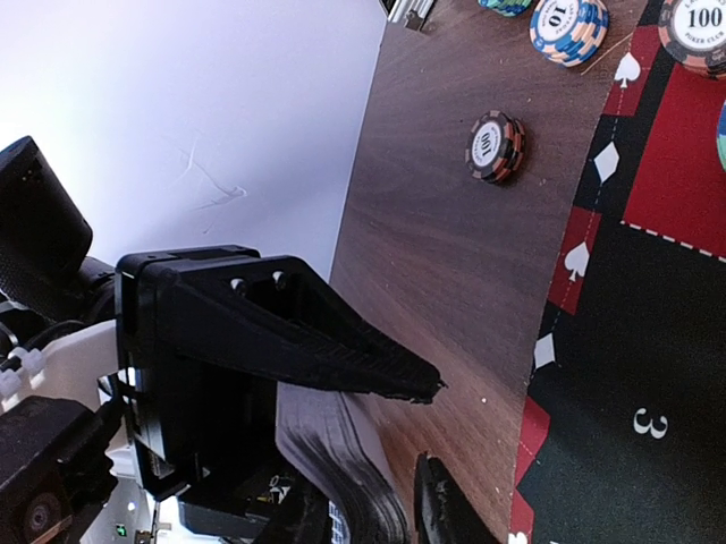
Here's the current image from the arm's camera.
the surface at <526, 527> range from camera ... 13.7 cm
nearest pick (the surface at <523, 205>, the surface at <178, 112>) ... the surface at <523, 205>
the surface at <148, 74> depth from viewpoint ... 40.6 cm
point-to-point distance the surface at <330, 163>–the surface at <178, 112> ... 22.1 cm
